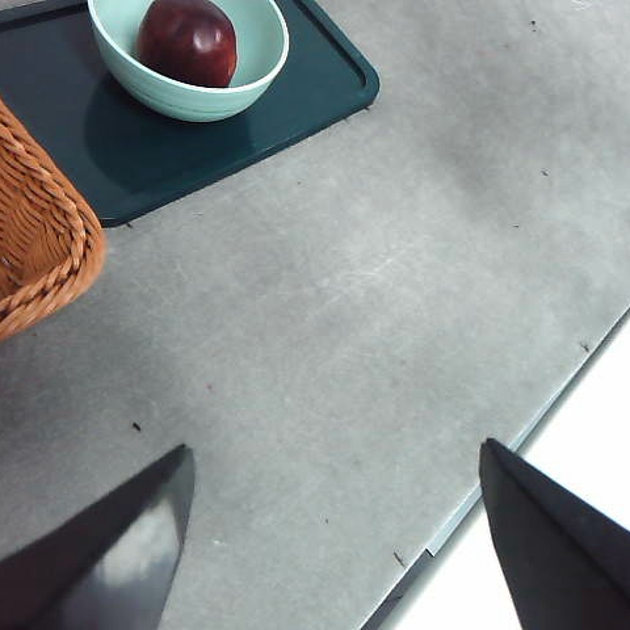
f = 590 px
Q1. How far must you still advance to be level with the plum? Reply in plain English.
A1. Still 28.4 centimetres.

Q2. What planar move lines the claw up with the plum, no forward motion? Reply in plain English.
A2. I'd say 9.1 centimetres left and 9.9 centimetres up.

